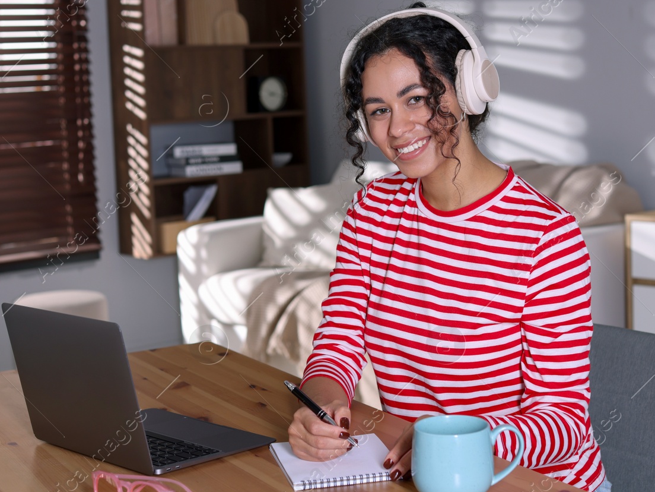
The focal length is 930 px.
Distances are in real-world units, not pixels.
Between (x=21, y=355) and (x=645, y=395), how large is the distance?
2.76 ft

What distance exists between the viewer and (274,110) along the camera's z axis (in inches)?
182

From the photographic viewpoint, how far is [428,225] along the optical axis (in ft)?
4.71

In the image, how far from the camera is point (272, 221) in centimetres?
395

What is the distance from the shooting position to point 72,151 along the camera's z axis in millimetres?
4191

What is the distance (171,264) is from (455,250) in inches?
130

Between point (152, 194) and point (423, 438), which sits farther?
point (152, 194)

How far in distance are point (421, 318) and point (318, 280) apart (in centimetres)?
196

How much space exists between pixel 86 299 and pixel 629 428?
8.55 feet

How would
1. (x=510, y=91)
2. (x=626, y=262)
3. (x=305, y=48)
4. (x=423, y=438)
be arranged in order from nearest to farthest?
(x=423, y=438) < (x=626, y=262) < (x=510, y=91) < (x=305, y=48)

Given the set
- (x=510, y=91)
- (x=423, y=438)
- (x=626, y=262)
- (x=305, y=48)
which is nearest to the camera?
(x=423, y=438)

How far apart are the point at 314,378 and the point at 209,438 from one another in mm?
258

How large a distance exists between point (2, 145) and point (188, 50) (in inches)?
37.6

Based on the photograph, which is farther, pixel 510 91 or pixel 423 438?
pixel 510 91

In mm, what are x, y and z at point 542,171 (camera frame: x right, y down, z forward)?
(787, -273, 3395)

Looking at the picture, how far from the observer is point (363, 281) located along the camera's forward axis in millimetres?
1497

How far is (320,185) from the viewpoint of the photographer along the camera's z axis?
4811mm

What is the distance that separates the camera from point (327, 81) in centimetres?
469

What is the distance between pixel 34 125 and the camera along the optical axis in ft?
13.3

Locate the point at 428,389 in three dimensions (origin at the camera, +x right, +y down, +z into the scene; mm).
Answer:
(151, 214, 1396)

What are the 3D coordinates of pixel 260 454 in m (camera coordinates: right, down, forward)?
(-0.08, 0.26, 1.16)

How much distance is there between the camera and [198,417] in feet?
4.30

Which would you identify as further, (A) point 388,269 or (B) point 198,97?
(B) point 198,97
